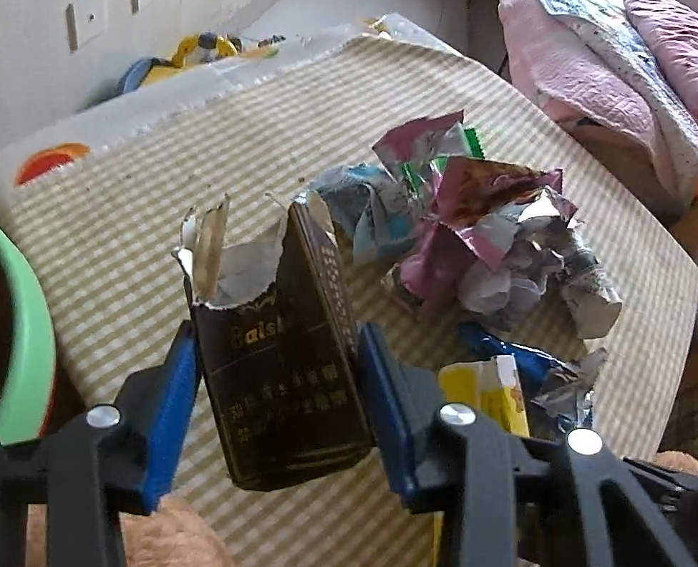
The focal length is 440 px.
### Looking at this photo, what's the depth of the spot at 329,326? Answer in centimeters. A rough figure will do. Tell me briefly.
Approximately 11 centimeters.

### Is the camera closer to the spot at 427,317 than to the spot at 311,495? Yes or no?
no

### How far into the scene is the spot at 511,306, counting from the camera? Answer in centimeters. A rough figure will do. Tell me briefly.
About 25 centimeters from the camera.

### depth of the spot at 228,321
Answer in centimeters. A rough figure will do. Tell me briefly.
Estimated at 11 centimeters.

